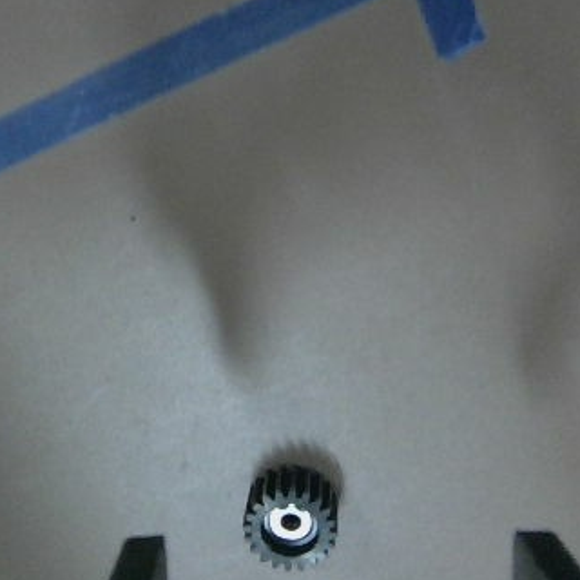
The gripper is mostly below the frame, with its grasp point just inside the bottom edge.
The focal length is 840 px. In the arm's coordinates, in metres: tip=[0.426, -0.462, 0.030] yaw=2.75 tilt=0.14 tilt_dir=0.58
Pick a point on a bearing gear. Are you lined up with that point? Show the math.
Bearing gear: at (290, 515)
Going straight down, the gripper lands at: (339, 479)
Error right in the image ≈ -0.011 m
Error up in the image ≈ -0.007 m
Image right, in the arm's axes = (cos(yaw), sin(yaw)) = (cos(2.75), sin(2.75)) = (-0.924, 0.382)
Image up, in the arm's axes = (-sin(yaw), cos(yaw)) = (-0.382, -0.924)
Move = error right × image right + error up × image up = -0.011 × (-0.924, 0.382) + (-0.007) × (-0.382, -0.924) = (0.013, 0.002) m
Target = tip + move = (0.426, -0.462) + (0.013, 0.002) = (0.439, -0.460) m
Length of the move = √(0.013² + 0.002²) = 0.013 m
Lined up (within 0.02 m)? 0.013 < 0.02, so yes
